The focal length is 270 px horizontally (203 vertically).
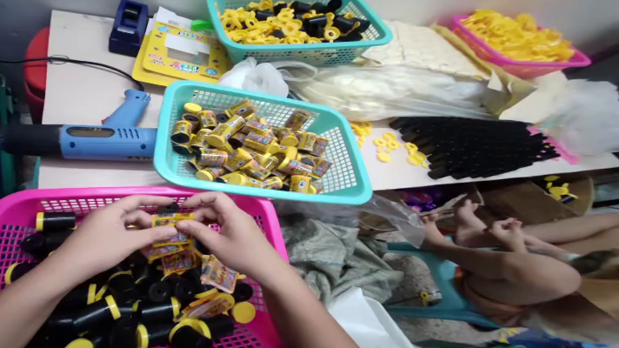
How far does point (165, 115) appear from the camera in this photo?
0.366 meters

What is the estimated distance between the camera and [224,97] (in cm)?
47.8

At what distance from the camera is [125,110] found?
382 millimetres

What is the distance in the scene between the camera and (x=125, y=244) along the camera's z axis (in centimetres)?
21.1

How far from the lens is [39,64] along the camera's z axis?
0.366 meters

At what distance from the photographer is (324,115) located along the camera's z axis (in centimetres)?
58.4

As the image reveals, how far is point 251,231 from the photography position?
0.871ft

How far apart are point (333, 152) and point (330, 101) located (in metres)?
0.183

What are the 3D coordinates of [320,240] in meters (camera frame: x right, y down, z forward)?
(0.019, 0.207, 0.708)

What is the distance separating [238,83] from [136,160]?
280 millimetres

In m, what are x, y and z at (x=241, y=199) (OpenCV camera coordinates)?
(-0.093, 0.048, 0.385)

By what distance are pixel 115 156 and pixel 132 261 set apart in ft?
0.664

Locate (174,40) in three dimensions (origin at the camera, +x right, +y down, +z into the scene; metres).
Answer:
(-0.272, -0.380, 0.518)

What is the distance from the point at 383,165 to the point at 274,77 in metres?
0.365

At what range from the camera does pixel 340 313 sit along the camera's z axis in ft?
2.059

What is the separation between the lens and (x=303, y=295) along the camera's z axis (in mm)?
273

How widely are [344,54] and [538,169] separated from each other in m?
0.763
